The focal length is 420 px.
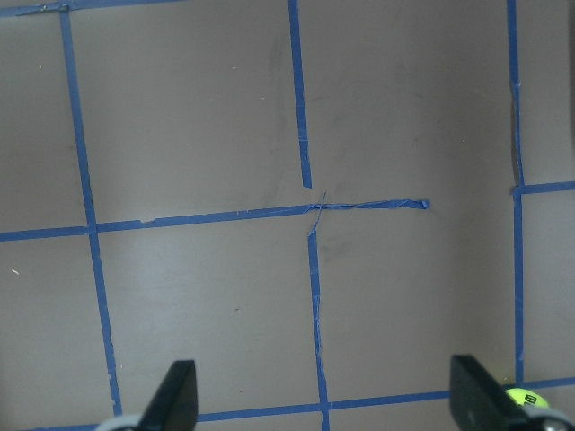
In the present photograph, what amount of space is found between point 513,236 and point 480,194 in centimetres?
6.4

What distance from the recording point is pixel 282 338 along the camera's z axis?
0.48 metres

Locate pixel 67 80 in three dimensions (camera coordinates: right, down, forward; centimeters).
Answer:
(-23.6, -14.6, 44.5)

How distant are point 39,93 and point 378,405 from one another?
1.707 ft

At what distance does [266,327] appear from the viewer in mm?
483

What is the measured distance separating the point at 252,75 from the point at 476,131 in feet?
0.83

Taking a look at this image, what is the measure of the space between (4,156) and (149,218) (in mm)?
169

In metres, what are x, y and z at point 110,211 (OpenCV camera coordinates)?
(-0.198, -0.006, 0.462)

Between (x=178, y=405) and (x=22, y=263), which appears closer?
(x=178, y=405)

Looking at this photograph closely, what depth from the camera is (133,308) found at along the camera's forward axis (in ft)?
1.56

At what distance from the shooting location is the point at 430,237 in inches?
18.69

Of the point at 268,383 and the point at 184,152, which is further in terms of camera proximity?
the point at 268,383

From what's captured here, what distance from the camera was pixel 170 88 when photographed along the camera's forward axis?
0.45 m

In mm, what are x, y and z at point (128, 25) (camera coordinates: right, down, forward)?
(-169, -203, 440)

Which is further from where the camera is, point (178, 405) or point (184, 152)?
point (184, 152)

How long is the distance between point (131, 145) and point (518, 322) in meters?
0.49

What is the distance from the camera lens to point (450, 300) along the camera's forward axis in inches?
19.05

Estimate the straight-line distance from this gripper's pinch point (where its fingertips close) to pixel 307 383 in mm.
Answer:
359

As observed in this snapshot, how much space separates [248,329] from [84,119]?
0.29m

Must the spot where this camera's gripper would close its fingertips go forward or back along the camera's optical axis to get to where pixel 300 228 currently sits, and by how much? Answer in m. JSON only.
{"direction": "forward", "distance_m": 0.310}

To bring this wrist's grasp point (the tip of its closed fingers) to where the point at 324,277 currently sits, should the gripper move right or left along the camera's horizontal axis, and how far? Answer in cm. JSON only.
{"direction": "right", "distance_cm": 2.9}

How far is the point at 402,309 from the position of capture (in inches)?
19.05

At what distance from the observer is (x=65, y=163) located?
45.5 cm

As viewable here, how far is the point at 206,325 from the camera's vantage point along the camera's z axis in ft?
1.58

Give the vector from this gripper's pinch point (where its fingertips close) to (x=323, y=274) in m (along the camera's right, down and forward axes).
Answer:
(0.028, 0.008, 0.316)
